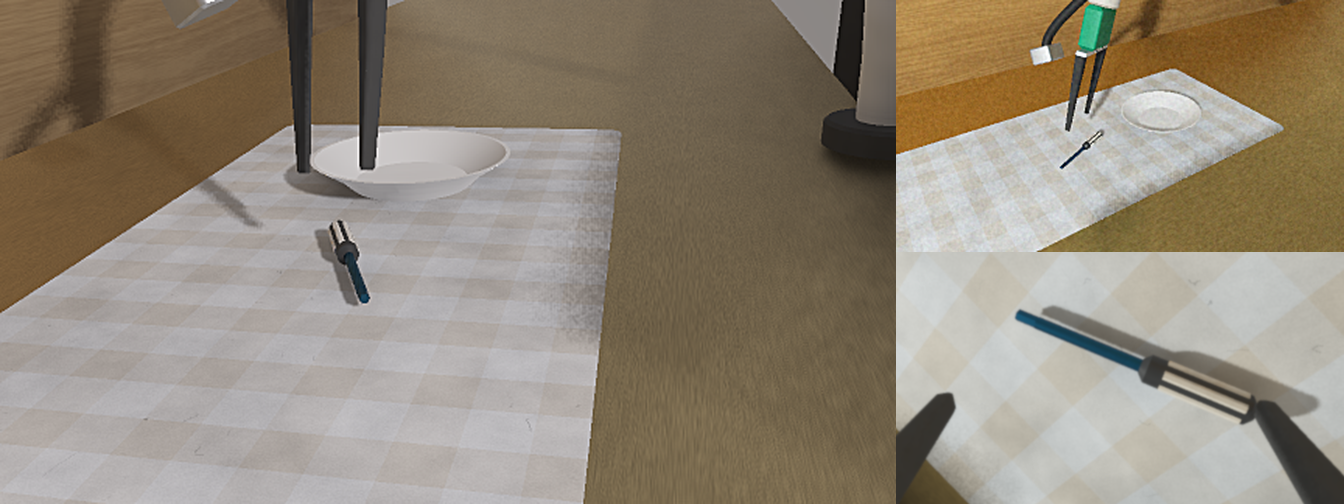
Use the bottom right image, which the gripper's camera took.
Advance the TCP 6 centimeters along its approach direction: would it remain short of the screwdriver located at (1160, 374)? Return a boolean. false
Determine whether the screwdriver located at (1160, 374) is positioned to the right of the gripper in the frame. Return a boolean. true
